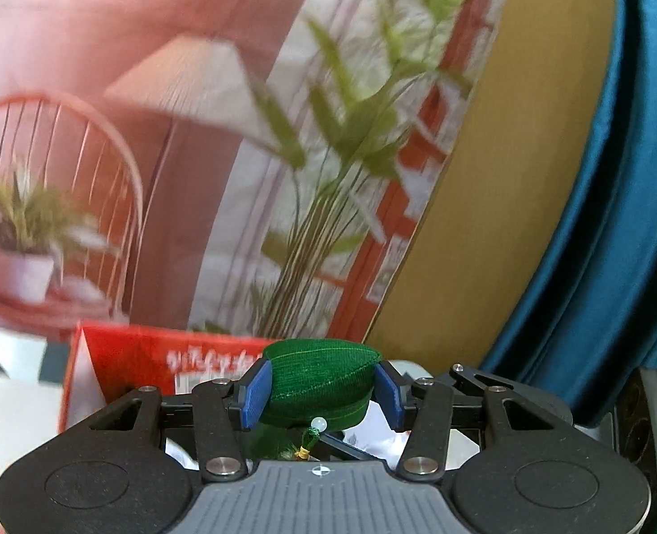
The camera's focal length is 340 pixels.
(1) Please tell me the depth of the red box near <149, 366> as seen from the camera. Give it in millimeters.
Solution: 293 mm
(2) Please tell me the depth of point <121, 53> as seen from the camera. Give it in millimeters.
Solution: 339 mm
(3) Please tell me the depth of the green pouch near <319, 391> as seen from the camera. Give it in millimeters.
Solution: 138 mm
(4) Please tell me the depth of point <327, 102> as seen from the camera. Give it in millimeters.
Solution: 506 mm
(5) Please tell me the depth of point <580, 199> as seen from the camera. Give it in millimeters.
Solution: 564 mm
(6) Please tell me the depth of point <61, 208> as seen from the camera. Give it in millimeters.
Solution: 390 mm
